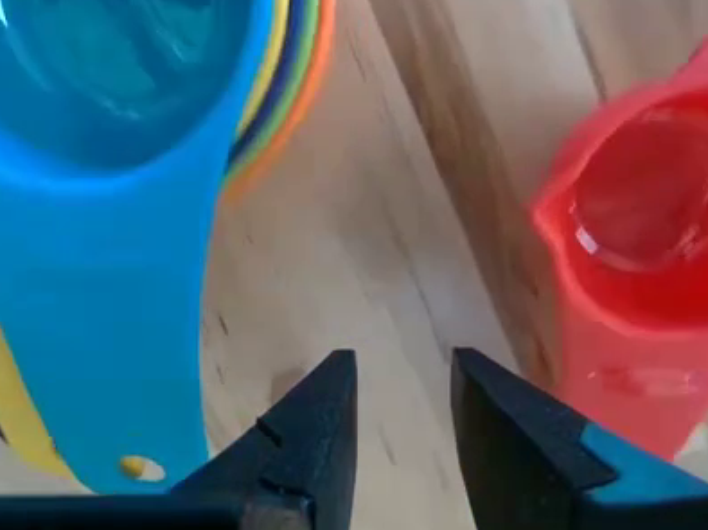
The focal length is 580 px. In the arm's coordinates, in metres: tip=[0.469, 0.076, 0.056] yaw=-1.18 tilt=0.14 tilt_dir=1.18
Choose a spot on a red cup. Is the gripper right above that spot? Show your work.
Red cup: pixel (694, 182)
Spot straight below the gripper: (415, 287)
Gap right in the picture ≈ 0.068 m
Gap up in the picture ≈ 0.031 m
Picture right, in the arm's axes = (cos(yaw), sin(yaw)) = (cos(-1.18), sin(-1.18)) = (0.381, -0.925)
Picture up, in the arm's axes = (-sin(yaw), cos(yaw)) = (0.925, 0.381)
Move = gap right × picture right + gap up × picture up = 0.068 × (0.381, -0.925) + 0.031 × (0.925, 0.381) = (0.055, -0.051) m
New position = tip + move = (0.469, 0.076) + (0.055, -0.051) = (0.524, 0.025) m
Distance to move = √(0.055² + (-0.051)²) = 0.075 m
Lined up (within 0.02 m)? 0.075 ≥ 0.02, so no
